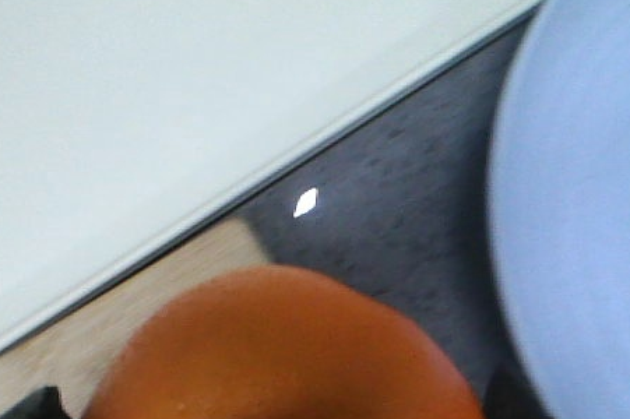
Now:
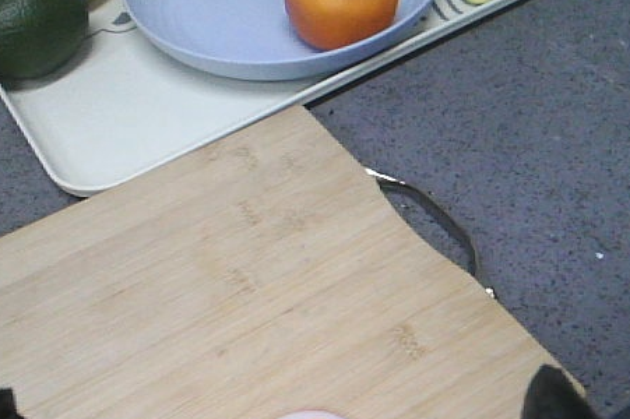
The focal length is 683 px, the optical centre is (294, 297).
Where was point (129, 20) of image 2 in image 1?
out of view
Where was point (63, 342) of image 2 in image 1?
out of view
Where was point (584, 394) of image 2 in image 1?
out of view
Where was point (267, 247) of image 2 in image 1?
out of view
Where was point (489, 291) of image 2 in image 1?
out of view
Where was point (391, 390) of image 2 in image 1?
out of view
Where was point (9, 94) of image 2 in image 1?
out of view
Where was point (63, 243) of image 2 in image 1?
out of view
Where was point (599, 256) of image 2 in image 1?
out of view
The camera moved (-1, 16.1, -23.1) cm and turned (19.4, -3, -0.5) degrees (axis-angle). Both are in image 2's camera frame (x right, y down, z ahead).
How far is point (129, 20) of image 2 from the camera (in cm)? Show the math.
Match in image 1: out of view, so can't triangulate
Depth by eye ≈ 51.1 cm
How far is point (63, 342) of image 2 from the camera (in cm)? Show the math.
Match in image 1: out of view, so can't triangulate
Depth by eye ≈ 33.1 cm
